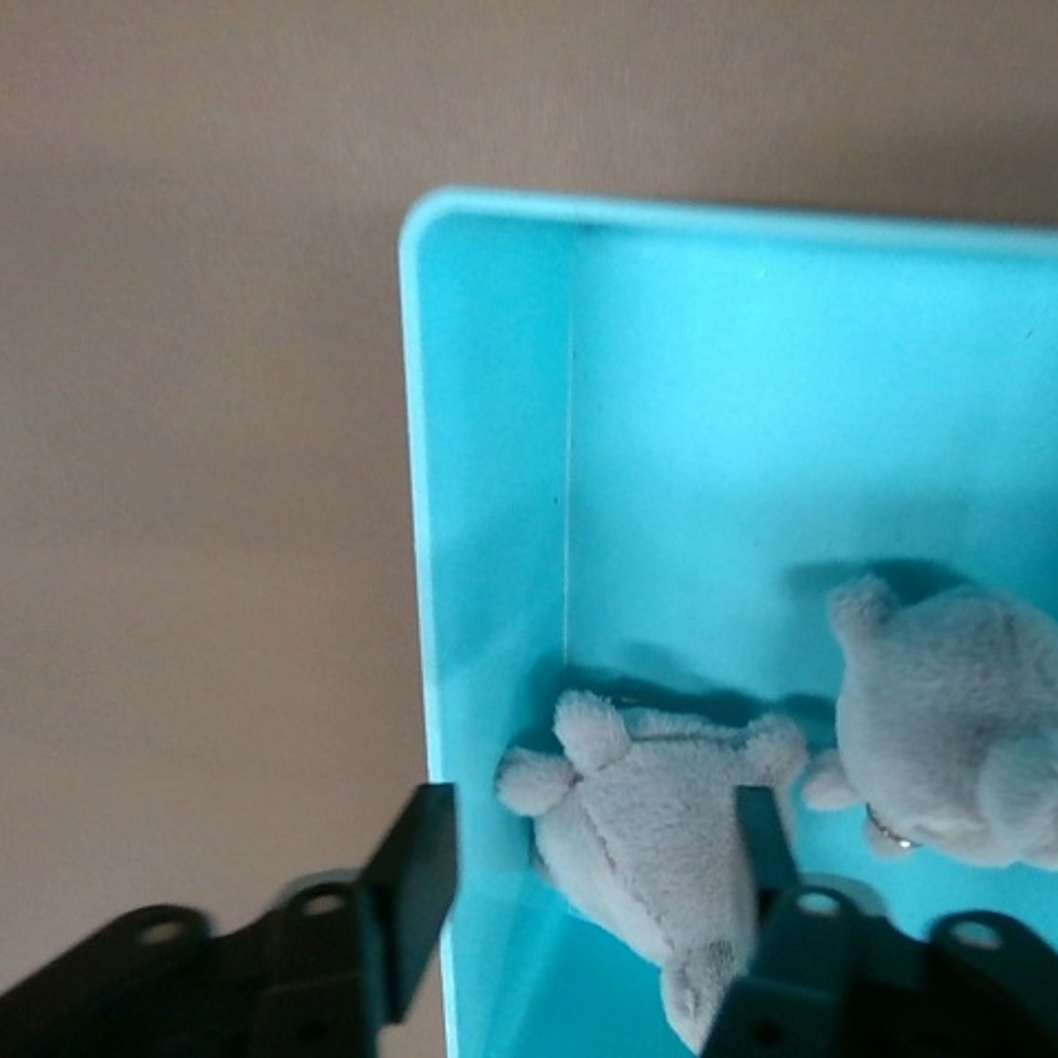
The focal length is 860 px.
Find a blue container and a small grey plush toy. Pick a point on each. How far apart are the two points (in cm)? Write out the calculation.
Blue container: pixel (679, 408), depth ≈ 28.5 cm
Small grey plush toy: pixel (988, 739), depth ≈ 23.3 cm
Gap in the image plane ≈ 12.8 cm
Depth gap = 28.5 - 23.3 = 5.2 cm
Straight-line distance = √(gap in the image plane² + depth gap²) = √(12.8² + 5.2²) = 13.8 cm
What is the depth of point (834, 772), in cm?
29.6
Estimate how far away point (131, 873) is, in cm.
43.5
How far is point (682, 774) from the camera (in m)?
0.282
